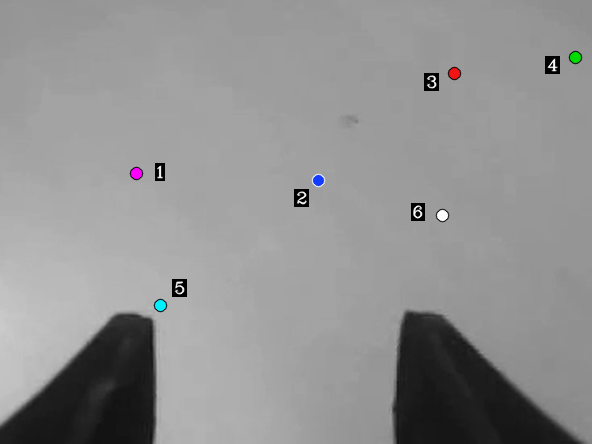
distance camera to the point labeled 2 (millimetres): 363
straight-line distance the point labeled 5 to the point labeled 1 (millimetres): 77
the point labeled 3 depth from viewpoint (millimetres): 414
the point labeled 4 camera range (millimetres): 422
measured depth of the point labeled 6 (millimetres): 347
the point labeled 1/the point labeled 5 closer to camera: point labeled 5
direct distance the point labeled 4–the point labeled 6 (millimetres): 141
